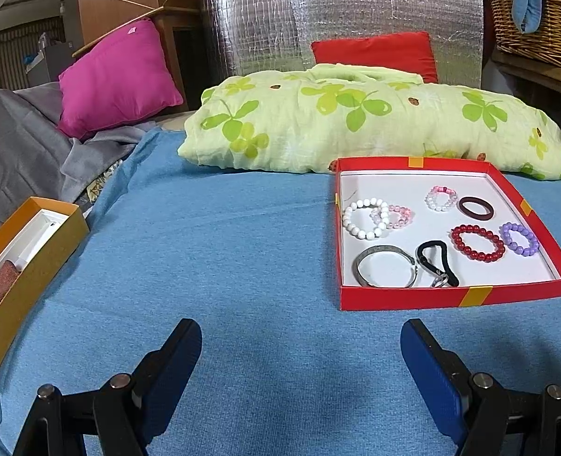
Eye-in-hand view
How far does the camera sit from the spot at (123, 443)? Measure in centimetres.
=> Around 4.5 cm.
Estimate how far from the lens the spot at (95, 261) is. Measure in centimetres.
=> Around 36.7 cm.
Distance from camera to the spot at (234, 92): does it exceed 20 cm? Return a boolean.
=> True
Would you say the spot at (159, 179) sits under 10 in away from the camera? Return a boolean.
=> False
